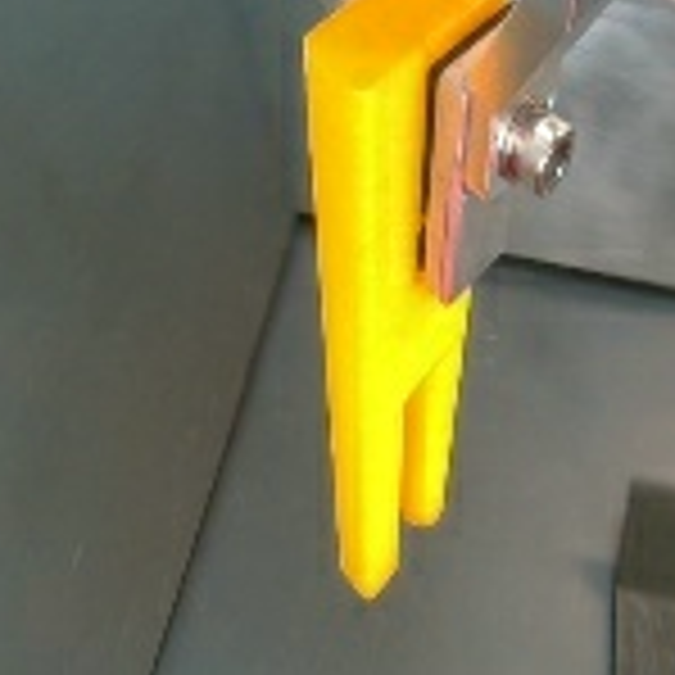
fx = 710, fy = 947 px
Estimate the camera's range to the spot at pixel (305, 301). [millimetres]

about 434 millimetres

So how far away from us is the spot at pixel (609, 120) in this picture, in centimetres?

about 40.8 centimetres

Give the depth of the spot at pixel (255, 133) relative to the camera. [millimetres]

about 443 millimetres

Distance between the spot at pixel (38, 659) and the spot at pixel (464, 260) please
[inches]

about 9.4 inches

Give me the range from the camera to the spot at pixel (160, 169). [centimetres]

about 38.6 centimetres

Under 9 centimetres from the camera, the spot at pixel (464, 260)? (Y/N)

N

